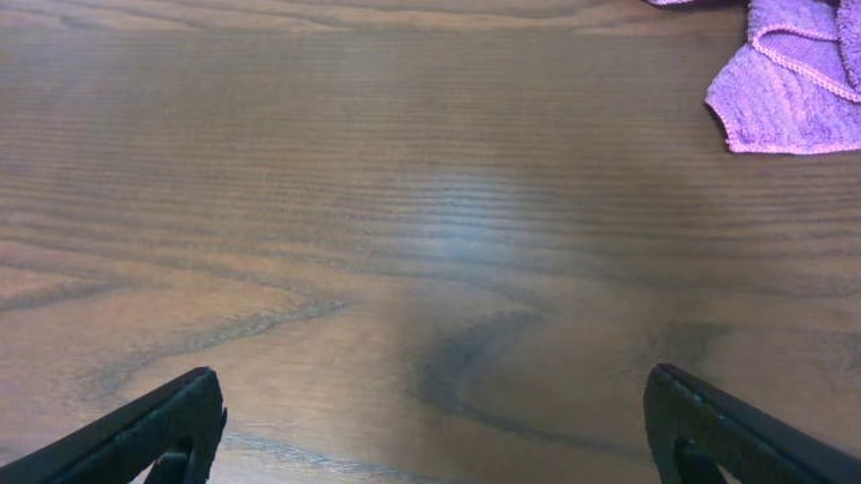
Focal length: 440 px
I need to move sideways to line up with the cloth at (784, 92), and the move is one hundred eighty-two millimetres right.
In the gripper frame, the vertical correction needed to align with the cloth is forty-eight millimetres up.
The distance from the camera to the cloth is two hundred twenty-one millimetres.
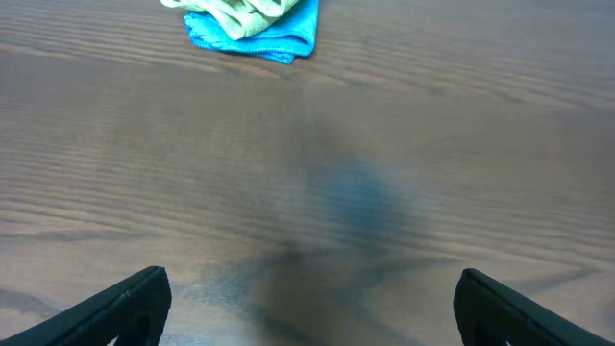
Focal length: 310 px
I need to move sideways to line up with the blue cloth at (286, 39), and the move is twenty-five millimetres left.
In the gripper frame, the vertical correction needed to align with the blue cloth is fifty-four millimetres up.
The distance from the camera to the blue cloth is three hundred thirty-seven millimetres.
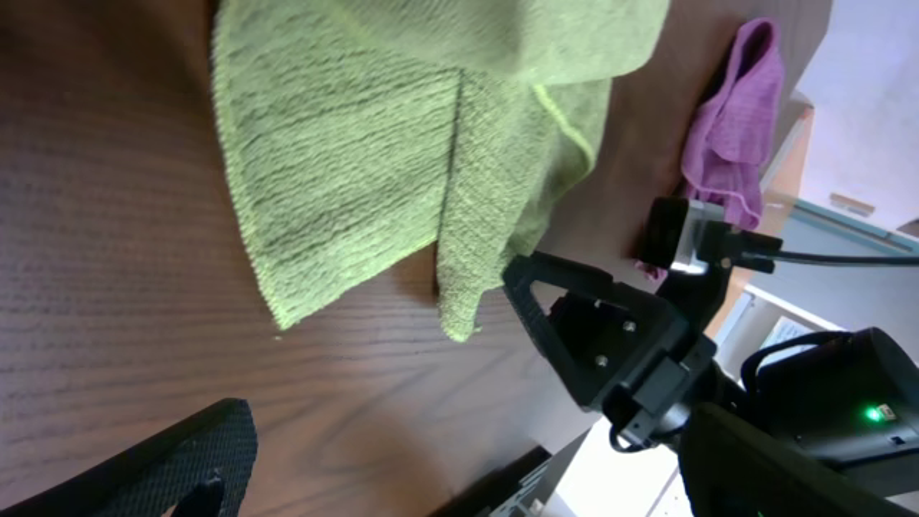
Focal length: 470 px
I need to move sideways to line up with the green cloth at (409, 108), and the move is twenty millimetres left.
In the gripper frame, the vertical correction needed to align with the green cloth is forty-six millimetres up.
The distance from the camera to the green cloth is one hundred seventy-eight millimetres.
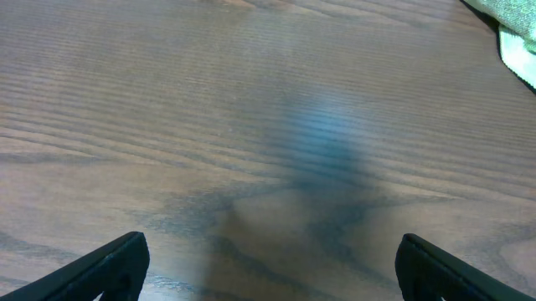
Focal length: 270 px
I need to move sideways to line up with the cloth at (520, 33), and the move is two hundred forty-two millimetres right.
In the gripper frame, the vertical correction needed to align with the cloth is fifty-nine millimetres up.
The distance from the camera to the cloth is two hundred sixty millimetres.
